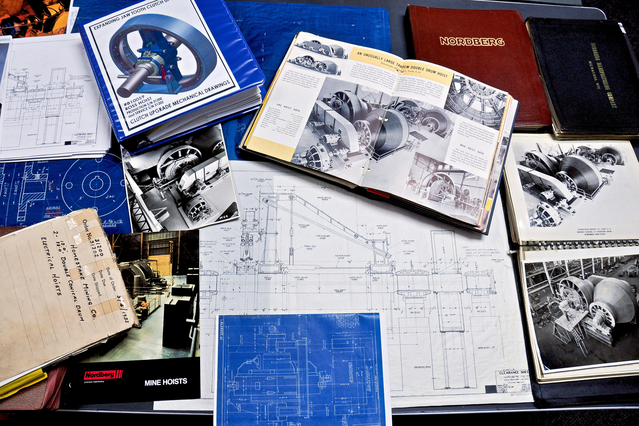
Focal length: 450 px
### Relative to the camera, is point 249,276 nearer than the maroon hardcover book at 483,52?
yes

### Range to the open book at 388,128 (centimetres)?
82.0

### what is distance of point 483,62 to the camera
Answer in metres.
0.894

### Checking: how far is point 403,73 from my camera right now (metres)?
0.858

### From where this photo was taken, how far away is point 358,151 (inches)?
31.9

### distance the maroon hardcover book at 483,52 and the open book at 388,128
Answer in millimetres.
275

